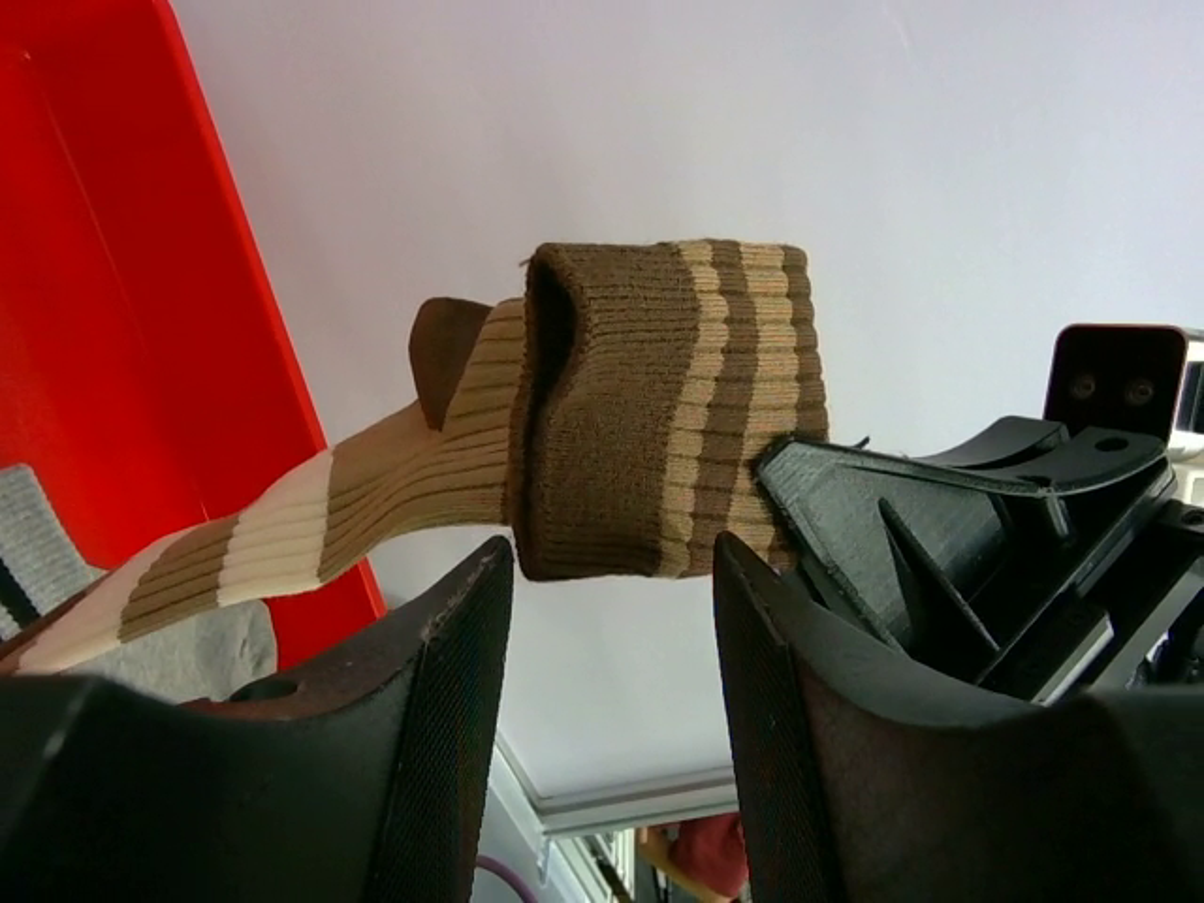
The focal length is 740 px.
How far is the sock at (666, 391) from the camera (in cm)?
14.9
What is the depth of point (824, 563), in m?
0.171
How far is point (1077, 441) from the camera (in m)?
0.209
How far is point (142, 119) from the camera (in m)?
0.372
